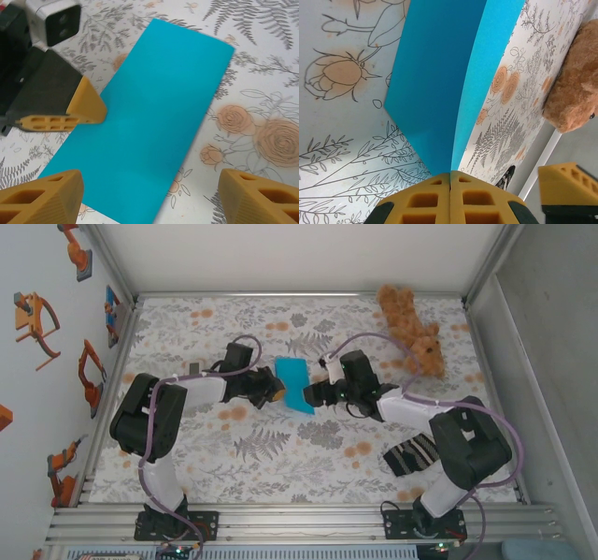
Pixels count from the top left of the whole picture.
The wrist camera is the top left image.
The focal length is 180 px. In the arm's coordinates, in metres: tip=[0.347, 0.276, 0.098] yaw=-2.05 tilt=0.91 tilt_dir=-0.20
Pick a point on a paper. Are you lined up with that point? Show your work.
Paper: at (149, 116)
Going straight down, the gripper lands at: (181, 183)
Gap right in the image ≈ -0.026 m
Gap up in the image ≈ 0.062 m
Image right, in the arm's axes = (cos(yaw), sin(yaw)) = (cos(-2.05), sin(-2.05)) = (-0.461, -0.887)
Image up, in the arm's axes = (-sin(yaw), cos(yaw)) = (0.887, -0.461)
Move = gap right * image right + gap up * image up = -0.026 * (-0.461, -0.887) + 0.062 * (0.887, -0.461) = (0.067, -0.006) m
Goal = tip + move = (0.347, 0.276) + (0.067, -0.006) = (0.414, 0.270) m
Distance to move = sqrt(0.067^2 + (-0.006)^2) = 0.067 m
Lined up (within 0.02 m)? 0.067 >= 0.02, so no
